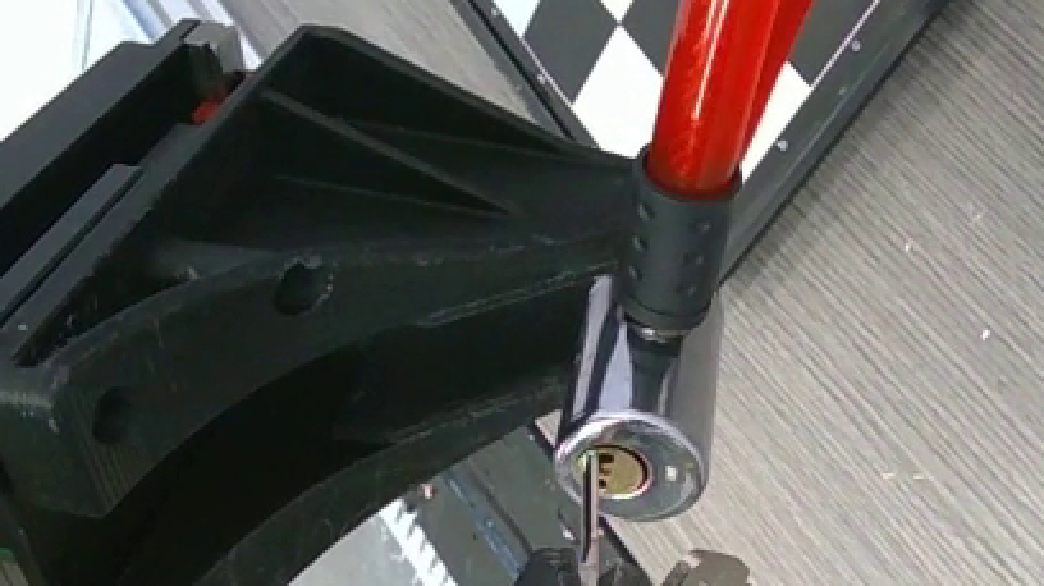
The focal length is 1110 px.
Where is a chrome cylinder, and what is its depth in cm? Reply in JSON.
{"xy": [643, 392], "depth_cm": 16.9}
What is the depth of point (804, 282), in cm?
35.3
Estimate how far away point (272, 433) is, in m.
0.189
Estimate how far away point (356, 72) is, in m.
0.195
